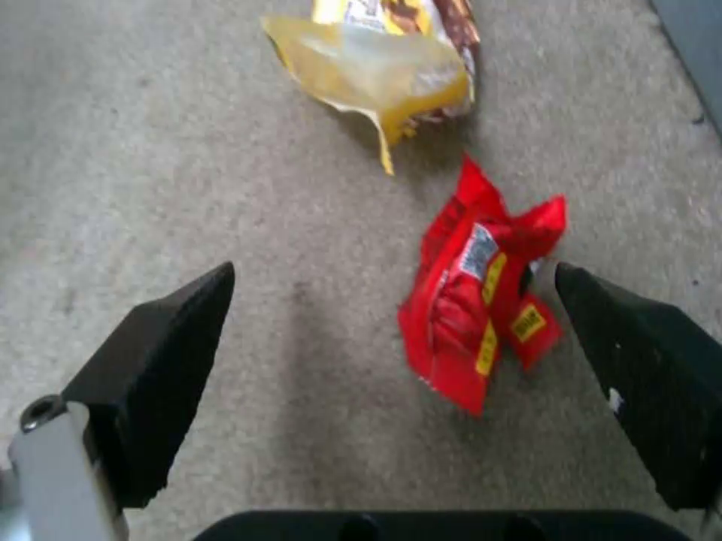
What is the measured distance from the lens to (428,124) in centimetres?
17.4

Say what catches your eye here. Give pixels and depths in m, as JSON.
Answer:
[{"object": "red wrapper", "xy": [481, 312], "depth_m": 0.128}]

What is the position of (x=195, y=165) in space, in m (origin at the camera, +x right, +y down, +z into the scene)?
(-0.080, -0.036, 0.175)

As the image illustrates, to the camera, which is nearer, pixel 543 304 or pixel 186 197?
pixel 543 304

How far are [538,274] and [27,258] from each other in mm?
227

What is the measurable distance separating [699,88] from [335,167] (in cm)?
17.0

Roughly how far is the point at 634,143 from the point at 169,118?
0.22 meters

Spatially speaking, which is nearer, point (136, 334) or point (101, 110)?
point (136, 334)

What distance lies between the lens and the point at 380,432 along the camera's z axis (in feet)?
0.45

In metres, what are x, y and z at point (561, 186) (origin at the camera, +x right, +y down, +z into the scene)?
(0.087, -0.026, 0.158)

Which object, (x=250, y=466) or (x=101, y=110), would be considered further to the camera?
(x=101, y=110)

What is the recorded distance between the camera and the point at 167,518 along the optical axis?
132 millimetres

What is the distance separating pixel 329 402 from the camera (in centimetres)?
14.0

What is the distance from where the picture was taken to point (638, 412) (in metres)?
0.08

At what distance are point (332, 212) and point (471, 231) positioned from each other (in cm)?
6.1

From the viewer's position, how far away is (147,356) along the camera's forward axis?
0.261 ft

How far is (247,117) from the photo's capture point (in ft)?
0.59

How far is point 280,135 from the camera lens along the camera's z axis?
0.581 ft
